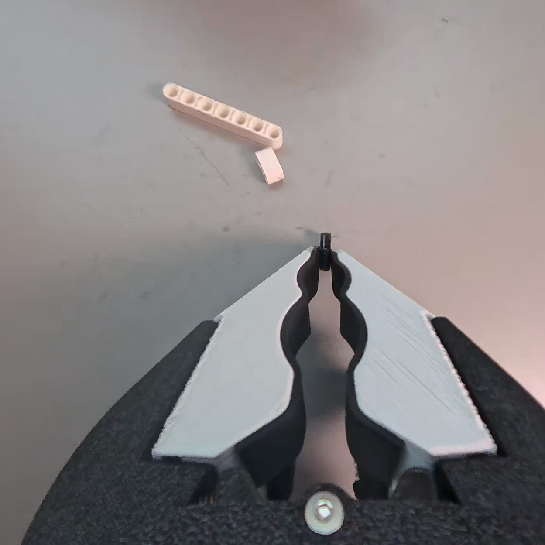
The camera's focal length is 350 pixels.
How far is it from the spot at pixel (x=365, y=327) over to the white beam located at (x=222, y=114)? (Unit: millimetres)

Best guess: 127 mm.

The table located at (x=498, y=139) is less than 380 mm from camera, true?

yes

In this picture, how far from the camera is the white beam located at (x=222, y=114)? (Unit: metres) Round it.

It's about 0.17 m away.

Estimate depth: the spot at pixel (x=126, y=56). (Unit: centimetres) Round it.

18 cm.

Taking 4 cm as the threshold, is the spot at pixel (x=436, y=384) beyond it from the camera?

yes

